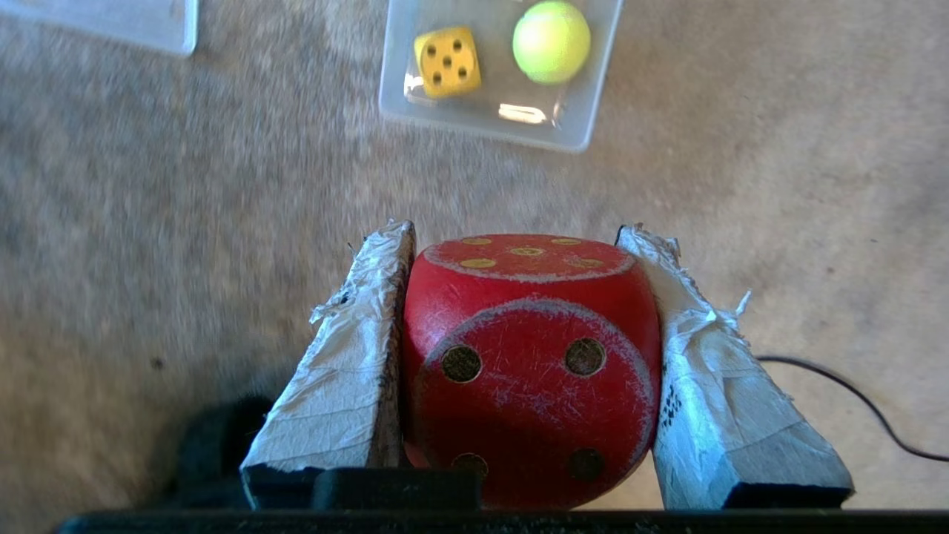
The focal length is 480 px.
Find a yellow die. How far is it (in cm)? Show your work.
Position in the image: (446, 54)
Opposite edges: (419, 70), (476, 55)
Size in pixels = √((476 − 419)² + (70 − 55)²) = 59 px
Real size ≈ 5.2 cm
Depth = focal length × real size ÷ size in pixels = 480 × 5.2 ÷ 59 = 42.3 cm
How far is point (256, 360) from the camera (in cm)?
57.5
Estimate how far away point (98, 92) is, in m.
0.465
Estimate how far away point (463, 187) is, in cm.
50.6
